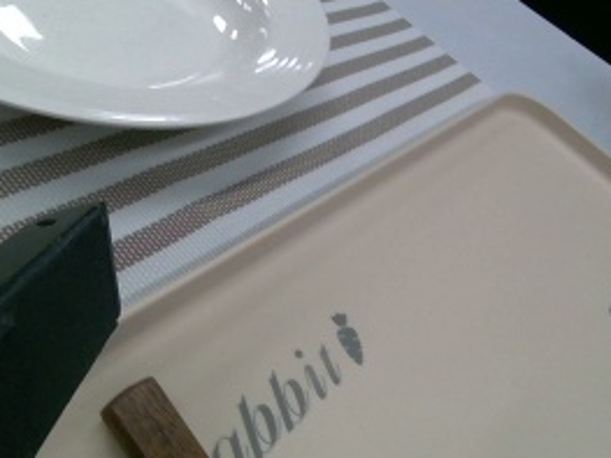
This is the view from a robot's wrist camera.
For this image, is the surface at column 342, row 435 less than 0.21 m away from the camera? Yes.
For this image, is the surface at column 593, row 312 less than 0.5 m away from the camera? Yes.
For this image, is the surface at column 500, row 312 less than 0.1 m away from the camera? No.
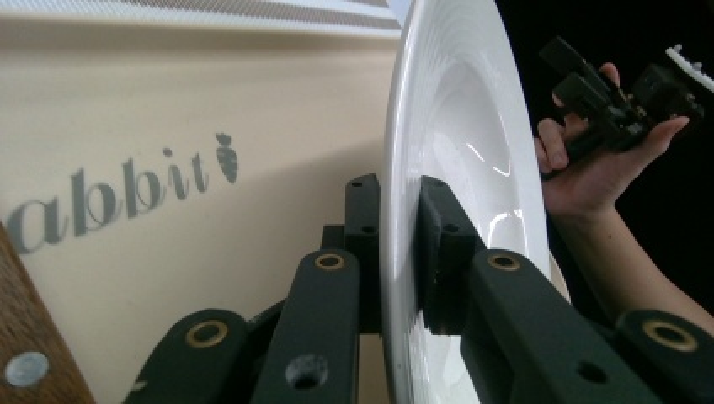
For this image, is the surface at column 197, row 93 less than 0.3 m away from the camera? Yes.
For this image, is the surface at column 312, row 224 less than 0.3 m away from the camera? Yes.
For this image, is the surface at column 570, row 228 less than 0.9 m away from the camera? Yes.
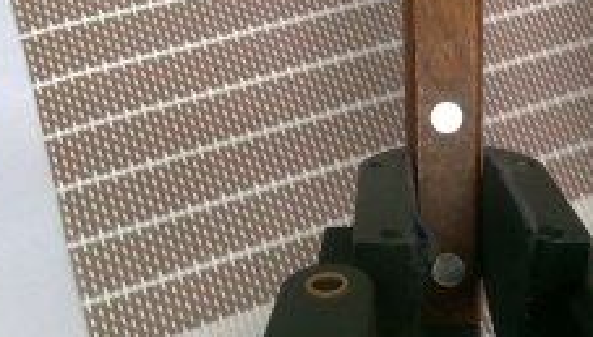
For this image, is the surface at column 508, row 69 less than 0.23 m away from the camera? Yes.
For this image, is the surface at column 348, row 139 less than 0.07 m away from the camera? No.
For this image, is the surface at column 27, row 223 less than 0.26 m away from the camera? Yes.
